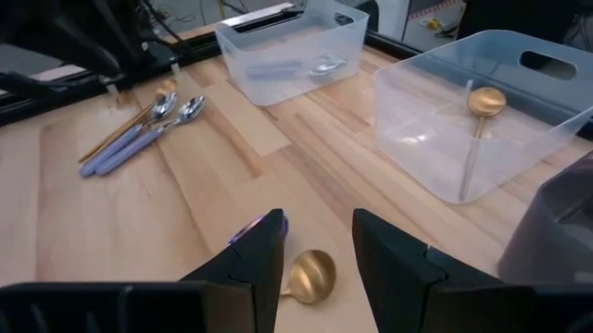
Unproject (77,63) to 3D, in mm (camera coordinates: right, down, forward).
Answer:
(-176, -85, 243)

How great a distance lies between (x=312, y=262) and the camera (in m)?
0.224

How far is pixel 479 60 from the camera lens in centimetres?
36.6

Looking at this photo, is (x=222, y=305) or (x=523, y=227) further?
(x=523, y=227)

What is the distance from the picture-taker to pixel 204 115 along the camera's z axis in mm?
420

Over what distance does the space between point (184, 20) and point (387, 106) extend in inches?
127.72

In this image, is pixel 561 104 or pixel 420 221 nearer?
pixel 420 221

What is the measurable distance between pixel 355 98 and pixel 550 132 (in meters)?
0.218

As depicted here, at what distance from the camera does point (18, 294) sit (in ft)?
0.113

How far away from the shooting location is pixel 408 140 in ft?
0.933

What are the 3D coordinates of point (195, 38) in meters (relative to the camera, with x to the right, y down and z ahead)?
(-0.192, -0.253, 0.586)

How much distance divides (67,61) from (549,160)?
452 mm

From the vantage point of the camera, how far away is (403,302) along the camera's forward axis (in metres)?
0.070

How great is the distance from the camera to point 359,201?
0.286 meters

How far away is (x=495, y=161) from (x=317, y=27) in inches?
15.13

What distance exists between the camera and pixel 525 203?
10.49 inches

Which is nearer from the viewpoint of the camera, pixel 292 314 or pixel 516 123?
pixel 292 314
